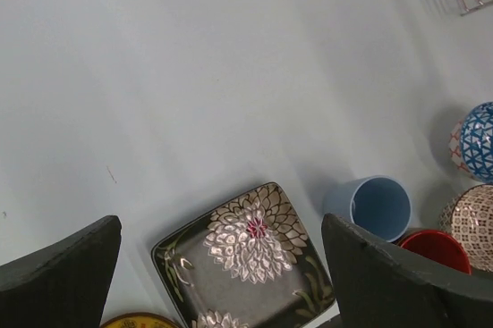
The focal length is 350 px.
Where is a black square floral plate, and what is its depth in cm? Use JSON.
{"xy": [243, 275], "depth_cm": 46.6}
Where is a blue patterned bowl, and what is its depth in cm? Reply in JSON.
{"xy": [484, 128], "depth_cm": 47.1}
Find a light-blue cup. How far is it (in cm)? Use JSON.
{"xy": [375, 202], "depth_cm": 44.3}
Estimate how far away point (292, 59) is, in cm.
49.8
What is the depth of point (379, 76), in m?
0.516
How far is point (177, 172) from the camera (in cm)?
46.8
